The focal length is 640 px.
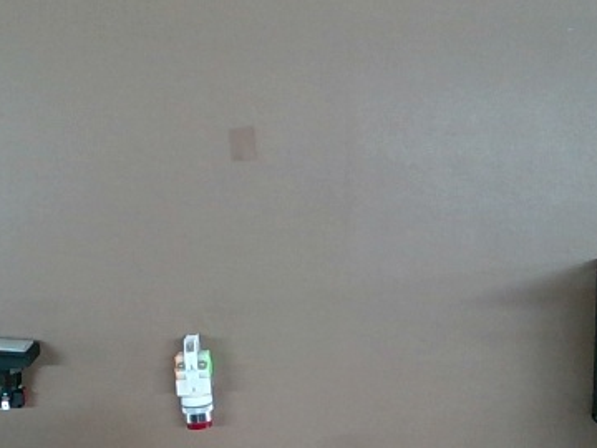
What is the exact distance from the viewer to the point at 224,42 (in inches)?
23.05

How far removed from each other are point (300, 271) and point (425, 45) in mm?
229

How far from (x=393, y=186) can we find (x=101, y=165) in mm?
264

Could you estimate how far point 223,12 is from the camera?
1.920ft

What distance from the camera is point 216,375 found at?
58.2 cm

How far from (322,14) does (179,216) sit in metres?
0.219

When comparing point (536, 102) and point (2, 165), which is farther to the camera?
point (536, 102)

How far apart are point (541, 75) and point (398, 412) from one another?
33.3cm

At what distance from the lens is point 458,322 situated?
0.601m

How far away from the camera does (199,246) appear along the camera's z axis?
1.910 feet

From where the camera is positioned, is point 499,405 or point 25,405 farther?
point 499,405

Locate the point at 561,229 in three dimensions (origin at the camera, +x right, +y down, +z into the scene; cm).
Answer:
(24.1, 0.7, 61.0)

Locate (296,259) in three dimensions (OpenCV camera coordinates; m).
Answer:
(-0.003, 0.033, 0.589)

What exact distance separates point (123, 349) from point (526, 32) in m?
0.463

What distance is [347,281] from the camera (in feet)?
1.946

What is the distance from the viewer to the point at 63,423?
56.9 centimetres

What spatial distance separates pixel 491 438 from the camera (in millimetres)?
602

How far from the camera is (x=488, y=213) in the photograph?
604 mm

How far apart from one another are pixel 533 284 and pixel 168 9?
0.414 meters

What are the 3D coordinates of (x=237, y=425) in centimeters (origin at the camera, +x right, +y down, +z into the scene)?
(-5.7, 18.8, 58.3)

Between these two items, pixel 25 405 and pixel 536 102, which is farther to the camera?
pixel 536 102
